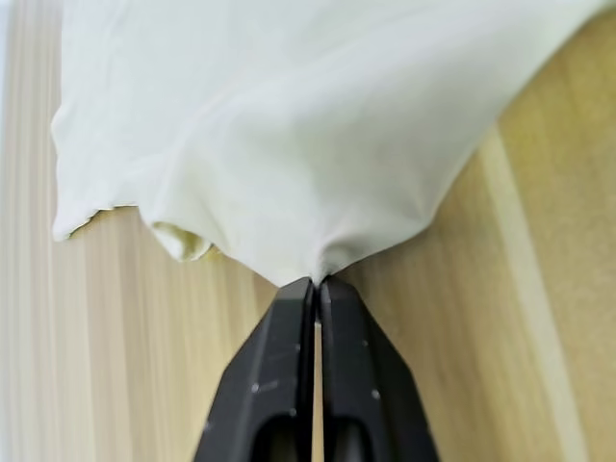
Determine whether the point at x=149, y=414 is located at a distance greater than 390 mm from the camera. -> no
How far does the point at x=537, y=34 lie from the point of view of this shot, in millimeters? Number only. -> 70
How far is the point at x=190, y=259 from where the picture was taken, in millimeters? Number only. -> 147
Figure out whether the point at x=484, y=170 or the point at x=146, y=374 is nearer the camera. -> point at x=484, y=170
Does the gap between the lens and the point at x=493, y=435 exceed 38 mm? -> yes
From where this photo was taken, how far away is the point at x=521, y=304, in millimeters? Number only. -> 80
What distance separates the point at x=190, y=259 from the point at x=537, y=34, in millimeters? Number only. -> 151
